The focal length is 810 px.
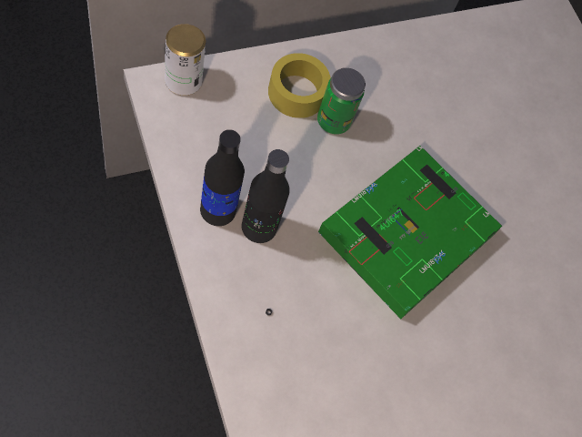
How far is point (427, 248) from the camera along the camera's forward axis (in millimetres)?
1336

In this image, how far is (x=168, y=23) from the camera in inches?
72.05

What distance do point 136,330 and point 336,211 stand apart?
1.043m

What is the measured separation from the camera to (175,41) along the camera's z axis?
1333 millimetres

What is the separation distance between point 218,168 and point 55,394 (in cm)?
116.4

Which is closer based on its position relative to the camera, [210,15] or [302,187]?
[302,187]

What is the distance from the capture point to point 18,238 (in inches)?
89.00

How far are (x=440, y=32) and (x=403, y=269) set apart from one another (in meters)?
0.534

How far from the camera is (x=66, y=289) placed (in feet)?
7.283

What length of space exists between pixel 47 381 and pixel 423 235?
3.971 feet

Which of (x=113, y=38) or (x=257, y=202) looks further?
(x=113, y=38)

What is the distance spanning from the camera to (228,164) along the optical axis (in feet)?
3.866

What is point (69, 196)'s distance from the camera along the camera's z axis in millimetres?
2339

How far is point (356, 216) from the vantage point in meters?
1.341

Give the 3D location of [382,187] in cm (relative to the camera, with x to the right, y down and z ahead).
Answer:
(15.5, -5.3, 137.3)

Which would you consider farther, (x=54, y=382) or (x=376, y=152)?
(x=54, y=382)

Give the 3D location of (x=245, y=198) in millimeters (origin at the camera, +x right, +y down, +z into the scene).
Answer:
(-76, -34, 1367)
